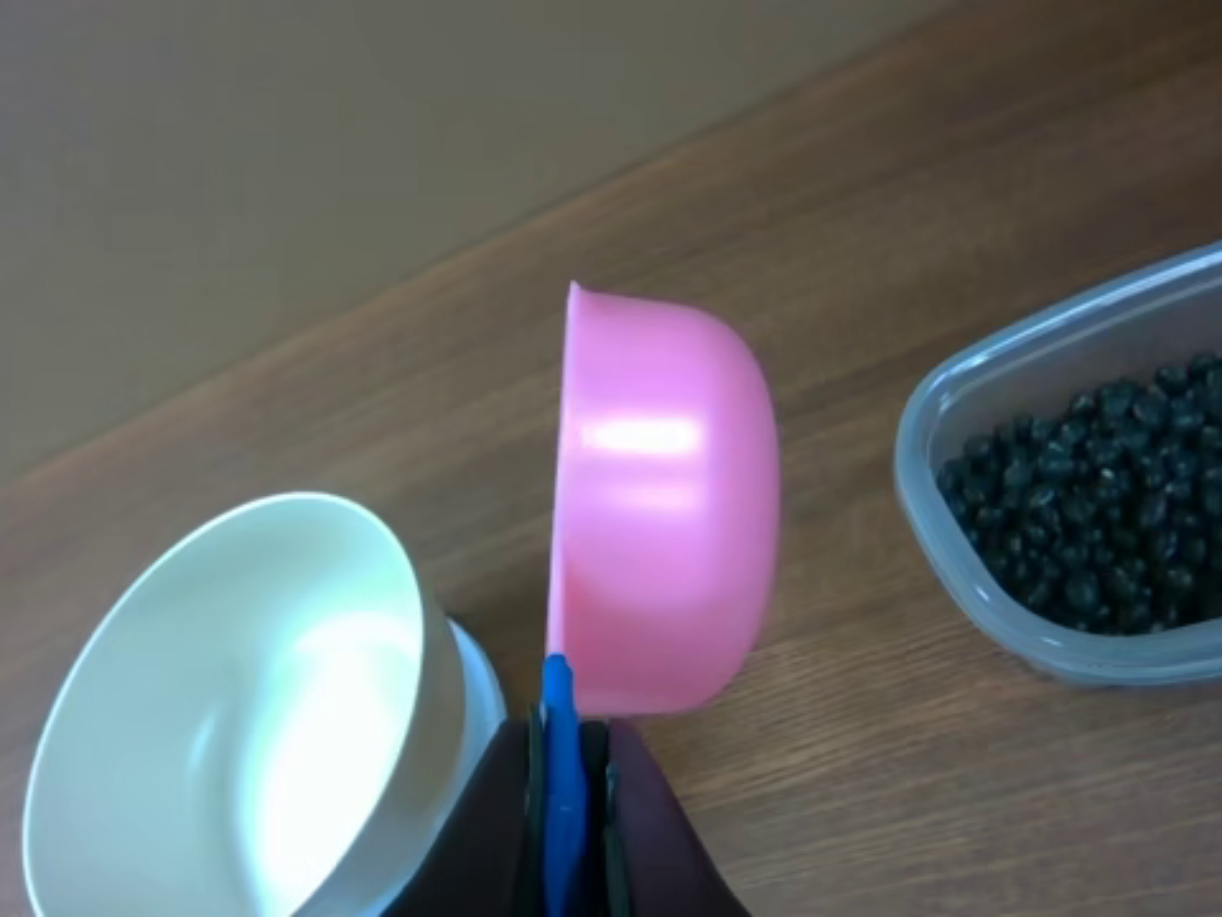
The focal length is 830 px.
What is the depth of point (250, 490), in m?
0.506
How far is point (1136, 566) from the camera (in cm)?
23.3
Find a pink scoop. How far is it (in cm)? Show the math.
Location: (668, 436)
Opposite edges: (555, 499), (776, 512)
Size in the image = sqrt((776 - 555)**2 + (512 - 499)**2) = 221 px
True size ~ 2.8 cm
Depth = focal length * true size / size in the image = 830 * 2.8 / 221 = 10.5 cm
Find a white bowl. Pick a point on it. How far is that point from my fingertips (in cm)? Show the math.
Where the fingertips would meet: pixel (569, 760), depth ~ 9.5 cm
White bowl: pixel (278, 711), depth ~ 34.9 cm
Ahead = object depth - fingertip depth = 34.9 - 9.5 = 25.4 cm
Right of the fingertips ~ -12.4 cm
Down from the fingertips ~ 7.3 cm
Total distance = sqrt(ahead**2 + right**2 + down**2) = sqrt(25.4**2 + (-12.4)**2 + 7.3**2) = 29.2 cm
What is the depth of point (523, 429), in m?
0.442
